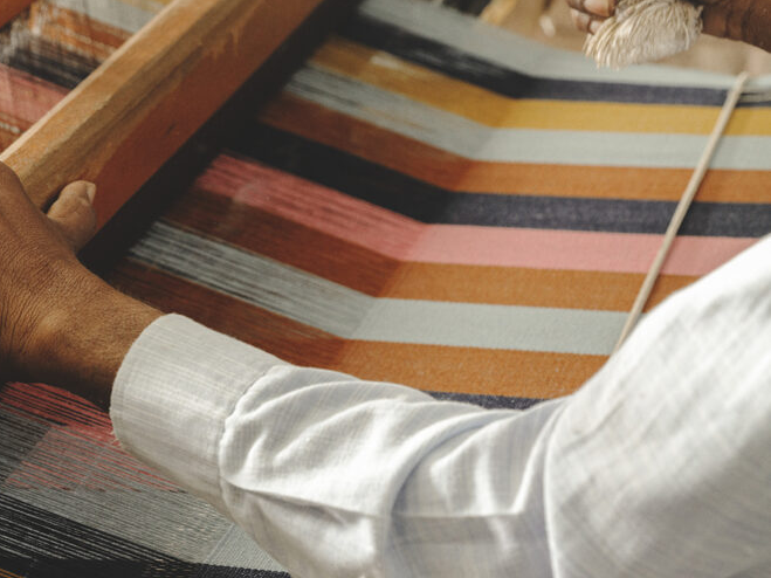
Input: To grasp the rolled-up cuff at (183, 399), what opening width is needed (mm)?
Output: about 67 mm
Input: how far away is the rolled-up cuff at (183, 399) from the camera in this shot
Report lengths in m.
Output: about 1.205 m
